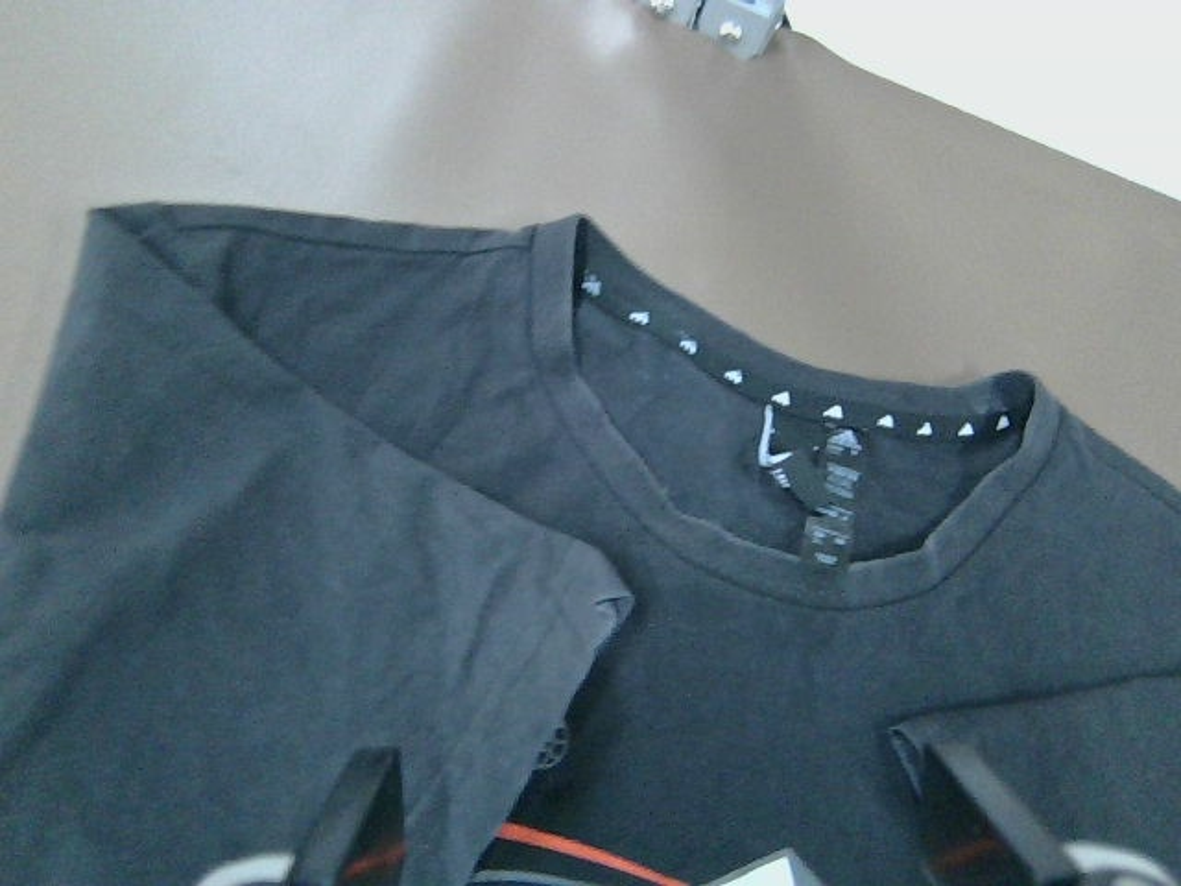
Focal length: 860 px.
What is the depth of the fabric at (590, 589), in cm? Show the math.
True size ≈ 20.4 cm
Opposite edges: (589, 845), (593, 221)
Apparent size = √((593 - 589)² + (845 - 221)²) = 624 px
Depth = focal length · true size / apparent size = 860 · 20.4 / 624 = 28.1 cm
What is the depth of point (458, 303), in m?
0.293
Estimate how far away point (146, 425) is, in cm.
24.6
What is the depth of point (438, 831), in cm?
22.1
